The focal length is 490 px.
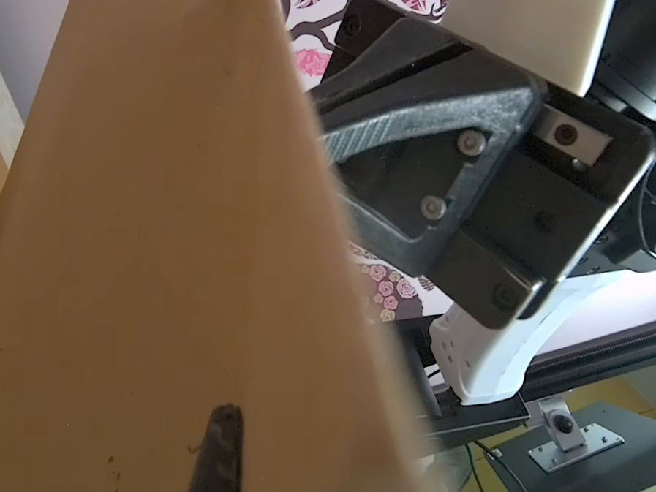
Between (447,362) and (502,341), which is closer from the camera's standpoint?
(502,341)

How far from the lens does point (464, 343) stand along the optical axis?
40.3 centimetres

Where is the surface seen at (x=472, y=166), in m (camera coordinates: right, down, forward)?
(0.041, -0.023, 0.151)

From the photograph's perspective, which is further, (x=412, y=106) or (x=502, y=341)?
(x=502, y=341)

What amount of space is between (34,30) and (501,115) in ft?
2.462

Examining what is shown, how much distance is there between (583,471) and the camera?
2.553 ft

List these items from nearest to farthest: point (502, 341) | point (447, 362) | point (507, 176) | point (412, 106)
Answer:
point (412, 106) → point (507, 176) → point (502, 341) → point (447, 362)

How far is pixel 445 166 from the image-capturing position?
152 millimetres

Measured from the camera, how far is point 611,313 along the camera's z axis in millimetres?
853

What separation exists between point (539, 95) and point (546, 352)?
79.0cm

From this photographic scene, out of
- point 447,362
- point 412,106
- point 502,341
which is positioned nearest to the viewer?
point 412,106

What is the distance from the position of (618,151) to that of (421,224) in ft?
0.187

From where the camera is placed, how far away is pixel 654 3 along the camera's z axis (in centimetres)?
19.6

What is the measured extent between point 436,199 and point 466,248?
0.82 inches

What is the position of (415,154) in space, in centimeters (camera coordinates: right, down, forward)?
(2.6, -2.7, 15.6)

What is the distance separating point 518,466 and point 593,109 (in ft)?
2.642

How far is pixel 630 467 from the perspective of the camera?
0.740m

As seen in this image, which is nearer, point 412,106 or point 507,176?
point 412,106

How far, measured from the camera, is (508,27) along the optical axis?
158 mm

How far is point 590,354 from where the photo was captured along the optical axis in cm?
85.7

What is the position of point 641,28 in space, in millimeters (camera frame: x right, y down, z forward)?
(116, -79, 199)

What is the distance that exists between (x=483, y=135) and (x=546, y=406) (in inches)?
32.32

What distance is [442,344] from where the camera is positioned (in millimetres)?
434
